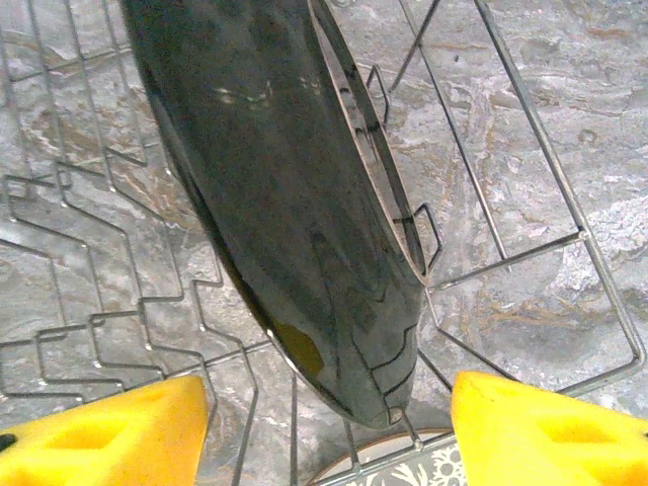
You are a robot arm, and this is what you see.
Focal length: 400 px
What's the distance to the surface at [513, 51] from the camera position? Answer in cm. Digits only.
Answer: 30.8
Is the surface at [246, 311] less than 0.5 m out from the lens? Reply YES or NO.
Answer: YES
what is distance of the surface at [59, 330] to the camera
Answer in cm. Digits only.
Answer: 26.6
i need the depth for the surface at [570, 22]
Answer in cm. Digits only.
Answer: 31.4
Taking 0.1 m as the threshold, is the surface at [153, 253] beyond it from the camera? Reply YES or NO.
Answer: YES
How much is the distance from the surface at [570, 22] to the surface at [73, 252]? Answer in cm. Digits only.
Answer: 41.8
